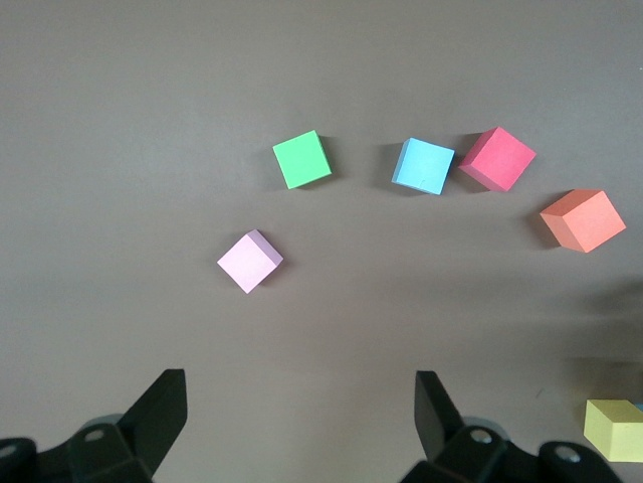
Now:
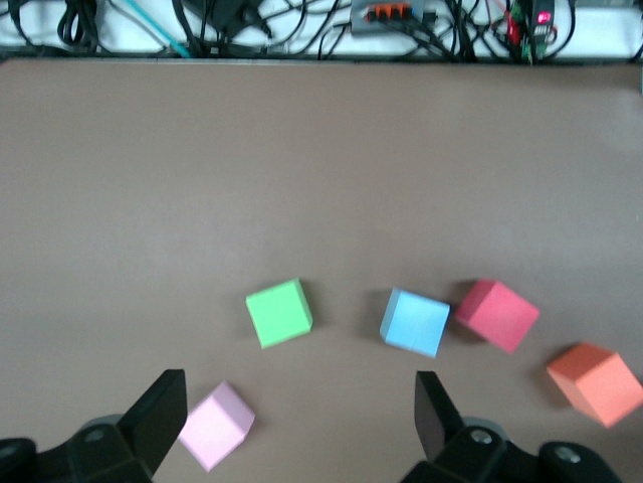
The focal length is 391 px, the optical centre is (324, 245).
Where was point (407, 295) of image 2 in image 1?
[416, 141]
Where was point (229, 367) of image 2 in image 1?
[259, 216]
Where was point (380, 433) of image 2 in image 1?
[391, 270]
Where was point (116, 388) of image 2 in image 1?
[164, 236]
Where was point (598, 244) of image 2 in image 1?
[600, 96]
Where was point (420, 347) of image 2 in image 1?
[427, 188]
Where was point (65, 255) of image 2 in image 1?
[109, 119]
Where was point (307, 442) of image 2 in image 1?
[328, 278]
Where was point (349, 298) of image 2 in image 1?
[364, 152]
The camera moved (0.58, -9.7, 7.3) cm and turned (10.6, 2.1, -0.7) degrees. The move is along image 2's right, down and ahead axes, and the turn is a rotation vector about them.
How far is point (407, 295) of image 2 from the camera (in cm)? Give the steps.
Match in image 1: (416, 141)
Lens distortion: small
With the camera's turn undone = (416, 141) rotated by (-10.6, -2.1, 0.7) degrees = (399, 217)
Disparity in y = 217 − 295 = -78 px
Pixels from centre = 217 − 245 = -28 px
Depth = (focal length × move down − pixels from centre × move ahead) / disparity = (391 × (-9.7) − (-28) × 7.3) / (-78) = (-3792.7 − (-204.4)) / (-78) = -3588.3 / (-78) = 46.0 cm
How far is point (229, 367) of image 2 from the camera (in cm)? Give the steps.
Match in image 1: (259, 216)
Lens distortion: small
With the camera's turn undone = (259, 216) rotated by (-10.6, -2.1, 0.7) degrees = (244, 288)
Disparity in y = 288 − 367 = -79 px
Pixels from centre = 288 − 245 = 43 px
Depth = (focal length × move down − pixels from centre × move ahead) / disparity = (391 × (-9.7) − 43 × 7.3) / (-79) = (-3792.7 − 313.9) / (-79) = -4106.6 / (-79) = 52.0 cm
